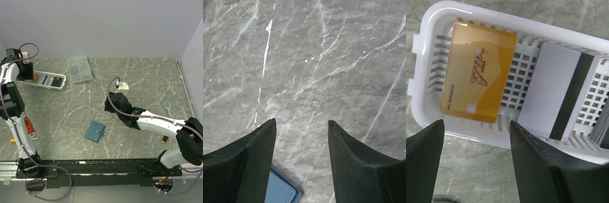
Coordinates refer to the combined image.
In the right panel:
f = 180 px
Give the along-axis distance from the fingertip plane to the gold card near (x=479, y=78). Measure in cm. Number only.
4.4
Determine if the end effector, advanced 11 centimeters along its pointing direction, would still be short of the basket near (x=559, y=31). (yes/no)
No
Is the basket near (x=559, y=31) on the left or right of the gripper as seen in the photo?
right
